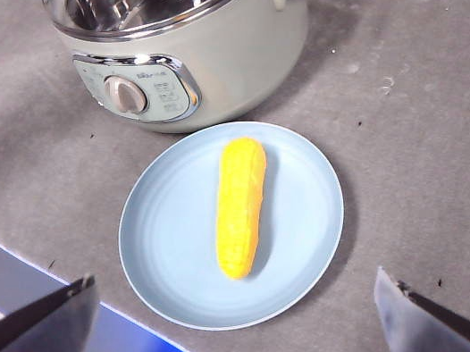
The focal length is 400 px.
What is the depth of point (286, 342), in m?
0.31
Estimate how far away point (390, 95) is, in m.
0.40
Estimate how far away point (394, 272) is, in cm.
31.9
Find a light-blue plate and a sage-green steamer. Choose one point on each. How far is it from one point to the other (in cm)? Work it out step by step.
Light-blue plate: at (163, 228), depth: about 38.6 cm
Sage-green steamer: at (242, 58), depth: about 35.5 cm
Offset in the image plane: about 16.9 cm
Depth offset = 38.6 - 35.5 = 3.1 cm
Straight-line distance = sqrt(offset in the image plane^2 + depth offset^2) = sqrt(16.9^2 + 3.1^2) = 17.2 cm
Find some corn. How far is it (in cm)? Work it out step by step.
Pixel: (242, 205)
Edges: (236, 279), (244, 136)
Size in the image = sqrt((244 - 236)^2 + (279 - 136)^2) = 143 px
Actual size: about 13.1 cm
Distance = focal length * actual size / size in the image = 400 * 13.1 / 143 = 36.6 cm
